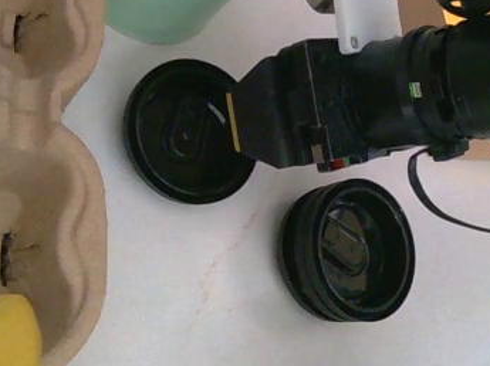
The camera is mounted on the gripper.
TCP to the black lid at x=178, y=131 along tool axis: 23.8 cm
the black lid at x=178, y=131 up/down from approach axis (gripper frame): down: 8.7 cm
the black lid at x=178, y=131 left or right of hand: left
